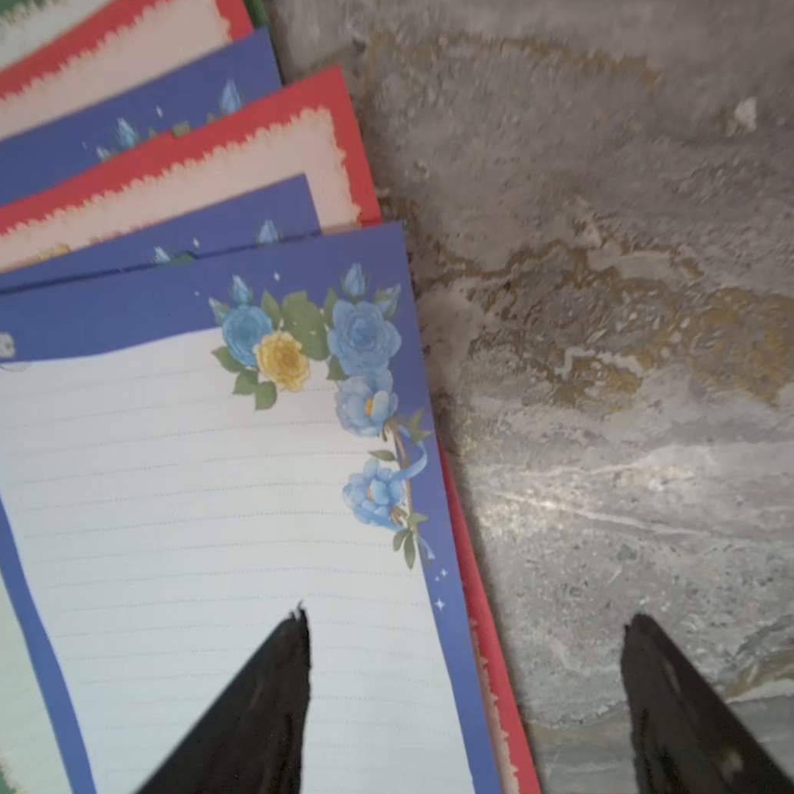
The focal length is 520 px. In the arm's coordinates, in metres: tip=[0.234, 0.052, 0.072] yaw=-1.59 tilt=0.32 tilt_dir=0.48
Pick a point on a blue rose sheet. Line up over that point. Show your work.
Blue rose sheet: pixel (193, 413)
Going straight down, the gripper lands at: (505, 494)
Error right in the image ~ -0.098 m
Error up in the image ~ 0.019 m
Image right, in the arm's axes = (cos(yaw), sin(yaw)) = (cos(-1.59), sin(-1.59)) = (-0.019, -1.000)
Image up, in the arm's axes = (-sin(yaw), cos(yaw)) = (1.000, -0.019)
Move = error right * image right + error up * image up = -0.098 * (-0.019, -1.000) + 0.019 * (1.000, -0.019) = (0.021, 0.098) m
New position = tip + move = (0.234, 0.052) + (0.021, 0.098) = (0.255, 0.150) m
Distance to move = sqrt(0.021**2 + 0.098**2) = 0.100 m
Lined up to begin with (within 0.02 m)? 0.100 >= 0.02, so no
